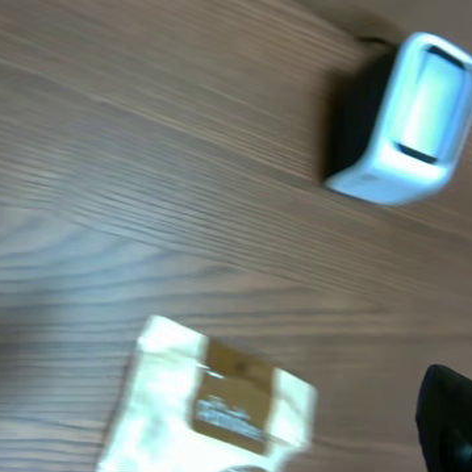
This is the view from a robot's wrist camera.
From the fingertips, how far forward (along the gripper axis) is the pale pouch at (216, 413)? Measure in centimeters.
Approximately 13.7 centimeters.
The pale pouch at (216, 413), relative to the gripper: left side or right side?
Right, I think.
